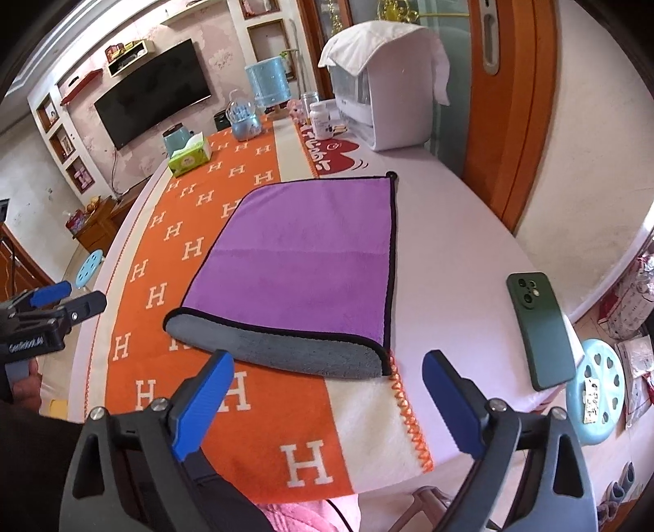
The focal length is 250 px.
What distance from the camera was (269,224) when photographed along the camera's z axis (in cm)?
39.0

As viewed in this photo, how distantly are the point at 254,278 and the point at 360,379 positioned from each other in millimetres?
192

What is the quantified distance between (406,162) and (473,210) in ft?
0.607

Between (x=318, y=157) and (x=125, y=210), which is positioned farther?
(x=125, y=210)

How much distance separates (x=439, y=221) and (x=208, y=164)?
664 millimetres

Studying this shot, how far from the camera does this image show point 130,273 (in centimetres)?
41.1

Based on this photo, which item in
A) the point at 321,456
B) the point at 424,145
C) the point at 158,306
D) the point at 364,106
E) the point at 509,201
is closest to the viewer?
the point at 321,456

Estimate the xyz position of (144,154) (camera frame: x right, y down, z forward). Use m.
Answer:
(-1.795, -1.242, 1.725)

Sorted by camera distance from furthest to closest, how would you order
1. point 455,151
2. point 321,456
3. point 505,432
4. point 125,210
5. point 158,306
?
point 125,210, point 455,151, point 158,306, point 321,456, point 505,432

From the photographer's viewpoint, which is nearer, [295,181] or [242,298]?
[242,298]

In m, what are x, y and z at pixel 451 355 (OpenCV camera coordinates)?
(0.129, 0.077, 0.230)

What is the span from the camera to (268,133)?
694 millimetres

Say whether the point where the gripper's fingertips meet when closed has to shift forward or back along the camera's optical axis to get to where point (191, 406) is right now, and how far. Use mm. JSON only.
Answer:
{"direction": "back", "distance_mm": 58}

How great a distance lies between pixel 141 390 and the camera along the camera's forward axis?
25.6 centimetres

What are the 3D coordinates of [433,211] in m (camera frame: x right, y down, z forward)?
(0.165, -0.109, 0.356)

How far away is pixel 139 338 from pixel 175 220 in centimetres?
29.3

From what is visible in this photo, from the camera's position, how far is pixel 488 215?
33.6cm

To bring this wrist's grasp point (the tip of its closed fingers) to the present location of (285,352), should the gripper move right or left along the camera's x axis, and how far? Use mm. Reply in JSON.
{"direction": "left", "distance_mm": 45}

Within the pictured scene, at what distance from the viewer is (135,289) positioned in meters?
0.378

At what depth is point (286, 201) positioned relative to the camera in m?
0.419

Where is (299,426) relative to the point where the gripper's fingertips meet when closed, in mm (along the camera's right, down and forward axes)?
(-29, 105, 86)

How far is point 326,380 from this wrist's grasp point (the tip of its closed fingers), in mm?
128

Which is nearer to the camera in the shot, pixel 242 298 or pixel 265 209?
pixel 242 298

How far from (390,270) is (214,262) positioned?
0.263 metres

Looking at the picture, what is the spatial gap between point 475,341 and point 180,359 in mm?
362

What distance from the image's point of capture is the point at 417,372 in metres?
0.228

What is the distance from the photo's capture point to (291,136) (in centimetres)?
62.9
